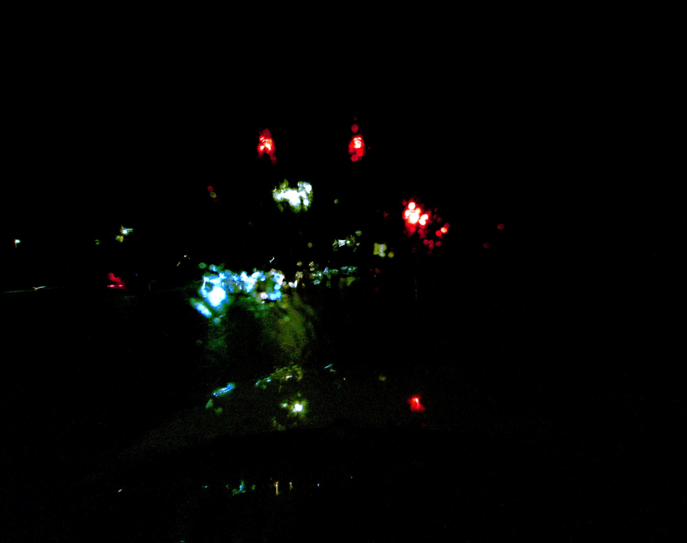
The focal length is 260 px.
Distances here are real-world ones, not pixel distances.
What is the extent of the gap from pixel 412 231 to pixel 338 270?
4366 cm

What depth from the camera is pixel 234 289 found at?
1895cm

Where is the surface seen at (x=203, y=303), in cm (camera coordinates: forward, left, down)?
(1260, 710, 161)

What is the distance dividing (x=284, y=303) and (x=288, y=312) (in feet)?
8.44

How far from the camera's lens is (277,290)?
65.4 feet

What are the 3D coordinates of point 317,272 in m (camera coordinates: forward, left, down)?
(57.34, 6.85, 0.47)

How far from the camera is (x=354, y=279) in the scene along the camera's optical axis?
70.9m

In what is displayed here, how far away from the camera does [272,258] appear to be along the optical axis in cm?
1992

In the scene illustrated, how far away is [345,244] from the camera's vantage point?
70543 mm

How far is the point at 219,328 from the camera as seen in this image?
23.0ft

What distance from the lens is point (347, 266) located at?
232 ft

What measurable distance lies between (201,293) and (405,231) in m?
22.3

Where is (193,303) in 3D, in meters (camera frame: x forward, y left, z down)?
(12.77, 7.72, 1.67)

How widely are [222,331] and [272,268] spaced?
44.1 ft

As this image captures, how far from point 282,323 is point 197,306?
6.20 meters

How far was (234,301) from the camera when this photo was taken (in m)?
18.8

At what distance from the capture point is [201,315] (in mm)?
9161
